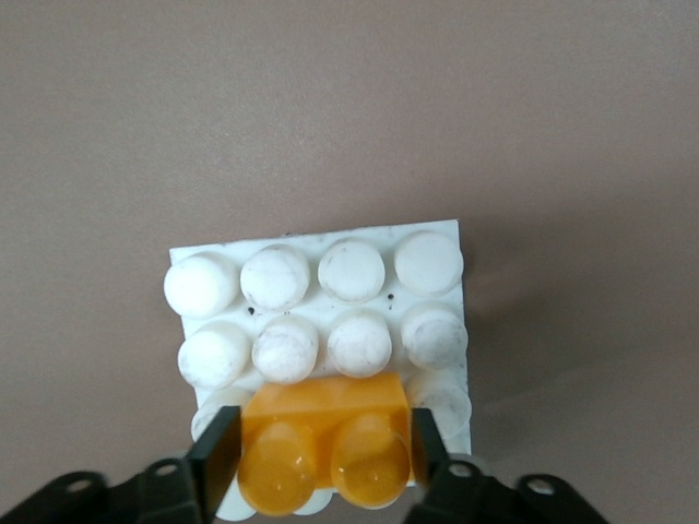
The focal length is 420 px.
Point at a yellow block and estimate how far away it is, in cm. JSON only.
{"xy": [326, 445], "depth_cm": 15.5}
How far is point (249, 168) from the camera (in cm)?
18.6
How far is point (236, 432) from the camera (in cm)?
15.1
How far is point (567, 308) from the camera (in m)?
0.196
